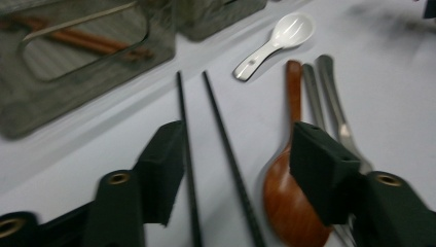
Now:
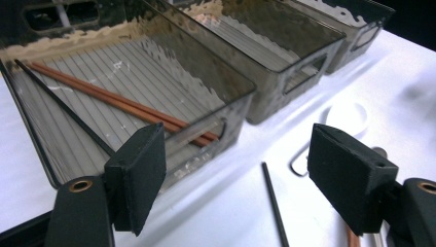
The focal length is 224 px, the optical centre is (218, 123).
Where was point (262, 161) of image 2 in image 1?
[204, 69]
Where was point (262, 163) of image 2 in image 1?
[204, 71]
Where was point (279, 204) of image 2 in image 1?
[221, 106]
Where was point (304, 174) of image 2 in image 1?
[248, 79]
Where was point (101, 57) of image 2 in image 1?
out of view
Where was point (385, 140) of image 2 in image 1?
[332, 51]
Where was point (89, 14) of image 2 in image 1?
out of view
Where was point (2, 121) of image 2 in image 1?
out of view
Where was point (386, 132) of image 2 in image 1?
[333, 44]
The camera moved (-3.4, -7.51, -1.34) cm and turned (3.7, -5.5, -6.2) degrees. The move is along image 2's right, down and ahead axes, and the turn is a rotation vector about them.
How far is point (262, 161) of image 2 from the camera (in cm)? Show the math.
In image 1: (204, 69)
Lens distortion: small
Corrected for the turn = (204, 69) rotated by (-3.7, 5.5, 6.2) degrees = (231, 84)
Disparity in y = 84 - 161 = -77 px
Pixels from centre = 84 - 123 = -39 px
Depth = (focal length * move down - pixels from centre * move ahead) / disparity = (224 * (-7.51) - (-39) * (-1.34)) / (-77) = (-1682.24 - 52.26) / (-77) = -1734.5 / (-77) = 22.5 cm
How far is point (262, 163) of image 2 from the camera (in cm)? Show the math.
In image 1: (204, 71)
Lens distortion: small
Corrected for the turn = (204, 71) rotated by (-3.7, 5.5, 6.2) degrees = (230, 86)
Disparity in y = 86 - 163 = -77 px
Pixels from centre = 86 - 123 = -37 px
Depth = (focal length * move down - pixels from centre * move ahead) / disparity = (224 * (-7.51) - (-37) * (-1.34)) / (-77) = (-1682.24 - 49.58) / (-77) = -1731.82 / (-77) = 22.5 cm
